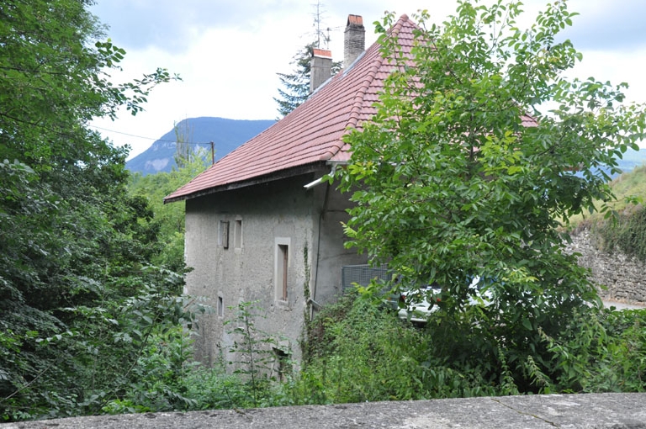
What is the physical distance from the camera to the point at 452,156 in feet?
16.5

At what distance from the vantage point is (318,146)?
29.8ft

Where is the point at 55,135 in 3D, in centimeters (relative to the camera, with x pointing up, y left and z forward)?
(92, 310, 651)

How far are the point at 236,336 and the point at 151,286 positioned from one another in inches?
365

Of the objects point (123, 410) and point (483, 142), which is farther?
point (483, 142)

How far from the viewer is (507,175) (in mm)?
4688

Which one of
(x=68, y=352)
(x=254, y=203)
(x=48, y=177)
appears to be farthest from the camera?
(x=254, y=203)

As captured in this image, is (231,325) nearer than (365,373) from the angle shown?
No

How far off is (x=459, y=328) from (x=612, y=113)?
2.25m

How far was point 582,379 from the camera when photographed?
381 cm

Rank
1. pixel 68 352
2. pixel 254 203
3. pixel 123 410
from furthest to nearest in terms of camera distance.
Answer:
pixel 254 203 > pixel 68 352 > pixel 123 410

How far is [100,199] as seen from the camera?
40.1ft

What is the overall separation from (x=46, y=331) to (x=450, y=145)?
5.30 m

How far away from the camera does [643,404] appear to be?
2.05 m

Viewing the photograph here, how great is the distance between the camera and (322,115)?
1109 cm

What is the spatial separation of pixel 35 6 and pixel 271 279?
6635 millimetres

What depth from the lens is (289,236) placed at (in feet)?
33.6

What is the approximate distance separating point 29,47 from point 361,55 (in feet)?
32.5

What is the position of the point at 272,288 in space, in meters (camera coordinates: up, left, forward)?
(-1.47, 1.01, 11.16)

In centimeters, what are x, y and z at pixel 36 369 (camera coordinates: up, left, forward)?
(-164, 302, 591)

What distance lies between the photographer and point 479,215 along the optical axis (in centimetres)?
459

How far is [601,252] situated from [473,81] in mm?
15556

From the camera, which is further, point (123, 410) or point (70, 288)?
point (70, 288)
